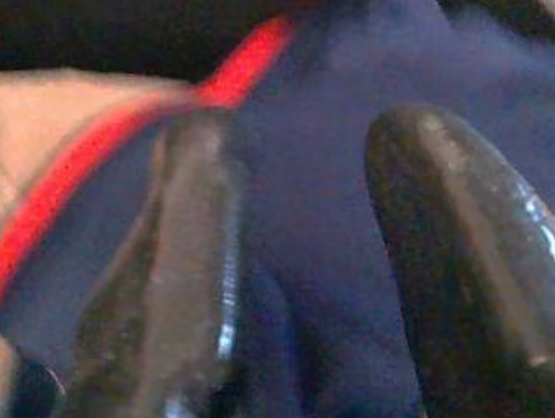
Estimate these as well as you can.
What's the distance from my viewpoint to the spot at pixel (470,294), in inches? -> It's 2.6 in away.
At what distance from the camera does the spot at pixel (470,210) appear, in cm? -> The spot at pixel (470,210) sits about 7.1 cm away.
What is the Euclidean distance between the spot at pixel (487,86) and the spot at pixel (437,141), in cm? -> Estimated: 10.1 cm.
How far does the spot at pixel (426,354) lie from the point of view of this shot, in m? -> Somewhere near 0.077 m.
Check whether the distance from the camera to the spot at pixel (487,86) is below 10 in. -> yes
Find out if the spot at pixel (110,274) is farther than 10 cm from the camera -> no
